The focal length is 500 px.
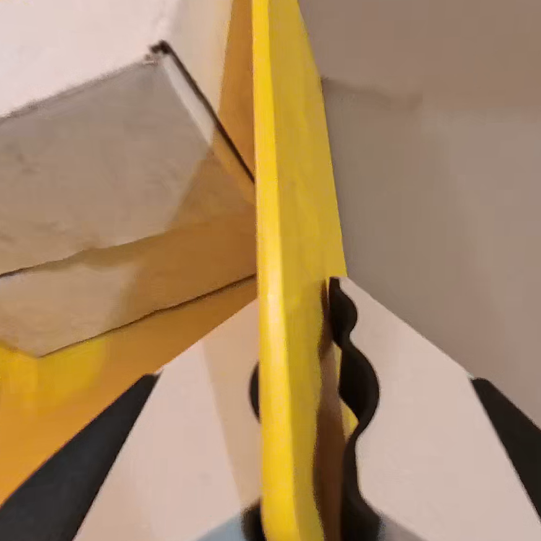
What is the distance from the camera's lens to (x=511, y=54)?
24.3cm

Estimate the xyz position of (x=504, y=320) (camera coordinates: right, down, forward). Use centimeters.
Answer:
(8.3, 1.9, 16.6)

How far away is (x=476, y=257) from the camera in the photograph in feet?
0.612

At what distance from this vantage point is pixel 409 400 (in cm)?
8.4

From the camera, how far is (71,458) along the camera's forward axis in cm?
7.8

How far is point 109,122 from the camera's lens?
0.515 ft

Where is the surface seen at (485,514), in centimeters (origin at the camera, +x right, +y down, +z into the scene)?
(3.0, 3.4, 6.3)

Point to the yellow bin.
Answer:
[294, 244]

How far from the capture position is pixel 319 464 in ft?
0.288

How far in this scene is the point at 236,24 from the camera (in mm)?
186

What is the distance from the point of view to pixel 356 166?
245 mm
